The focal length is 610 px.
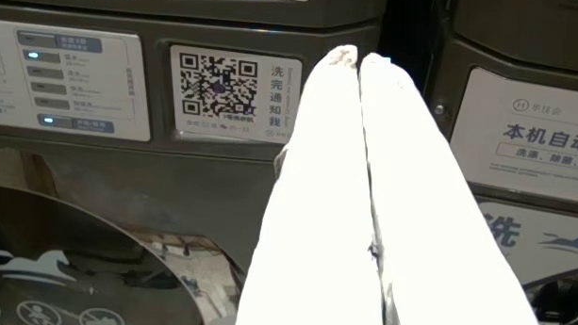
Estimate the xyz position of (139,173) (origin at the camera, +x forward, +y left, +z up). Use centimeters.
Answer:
(53.6, 13.0, -0.9)

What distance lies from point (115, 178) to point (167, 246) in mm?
102

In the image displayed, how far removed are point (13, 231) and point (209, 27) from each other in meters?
0.36

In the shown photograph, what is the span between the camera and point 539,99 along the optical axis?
0.43 metres

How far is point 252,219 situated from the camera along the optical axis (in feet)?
1.88

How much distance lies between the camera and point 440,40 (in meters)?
0.45

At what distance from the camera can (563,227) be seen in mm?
511

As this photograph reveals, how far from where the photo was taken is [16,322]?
0.76 m

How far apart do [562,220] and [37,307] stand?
0.58 metres

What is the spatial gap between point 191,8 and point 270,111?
0.10m

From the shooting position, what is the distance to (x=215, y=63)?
0.45 metres

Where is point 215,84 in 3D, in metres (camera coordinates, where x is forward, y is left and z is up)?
(0.465, 0.056, 0.060)

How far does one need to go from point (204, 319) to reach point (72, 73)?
0.34 meters

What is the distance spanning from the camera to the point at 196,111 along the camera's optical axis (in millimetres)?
485

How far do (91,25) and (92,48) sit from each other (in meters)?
0.02

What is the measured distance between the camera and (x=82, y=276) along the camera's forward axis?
0.68m

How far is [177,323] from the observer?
714mm

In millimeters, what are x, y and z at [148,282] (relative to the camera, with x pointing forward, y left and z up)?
(668, 149, -126)
